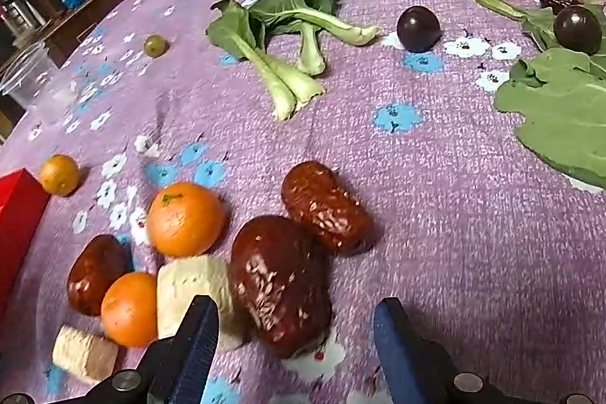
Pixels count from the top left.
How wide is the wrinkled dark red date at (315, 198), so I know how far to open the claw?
0.8 inches
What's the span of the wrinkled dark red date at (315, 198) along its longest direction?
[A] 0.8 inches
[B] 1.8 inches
B
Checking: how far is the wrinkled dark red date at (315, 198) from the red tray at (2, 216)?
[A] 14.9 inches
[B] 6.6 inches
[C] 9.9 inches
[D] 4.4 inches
C
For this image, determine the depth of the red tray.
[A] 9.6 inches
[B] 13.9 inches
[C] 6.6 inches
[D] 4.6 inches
A
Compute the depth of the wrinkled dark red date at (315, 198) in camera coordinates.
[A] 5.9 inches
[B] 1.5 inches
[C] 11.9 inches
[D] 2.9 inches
A
